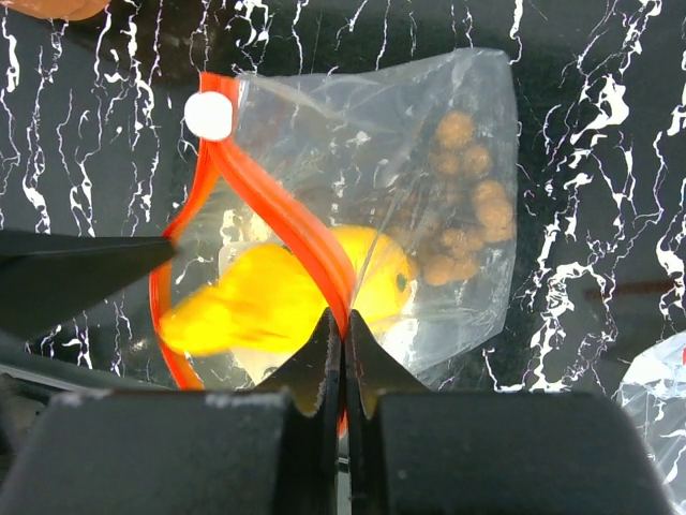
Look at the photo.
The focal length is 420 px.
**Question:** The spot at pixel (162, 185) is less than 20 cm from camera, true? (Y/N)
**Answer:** N

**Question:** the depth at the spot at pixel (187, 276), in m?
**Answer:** The depth is 0.416 m.

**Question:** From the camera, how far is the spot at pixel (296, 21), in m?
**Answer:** 0.363 m.

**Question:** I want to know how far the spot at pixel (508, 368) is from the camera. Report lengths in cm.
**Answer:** It's about 38.9 cm away.

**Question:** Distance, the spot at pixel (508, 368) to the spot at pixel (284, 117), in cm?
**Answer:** Looks like 30.9 cm.

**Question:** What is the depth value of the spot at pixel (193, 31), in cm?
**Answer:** Somewhere near 37.8 cm.

